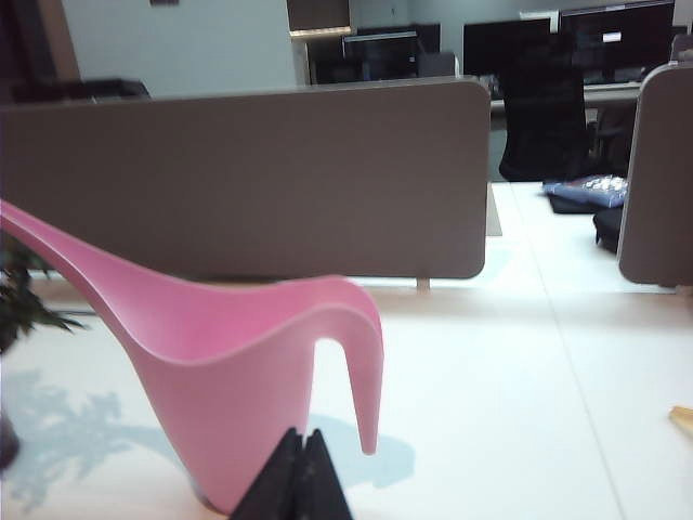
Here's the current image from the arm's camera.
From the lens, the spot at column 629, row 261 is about 77.0 cm away.
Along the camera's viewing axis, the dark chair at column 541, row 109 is 275.1 cm out.
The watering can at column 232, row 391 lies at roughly 37.4 cm from the camera.
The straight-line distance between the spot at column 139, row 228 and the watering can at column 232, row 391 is 65.0 cm.
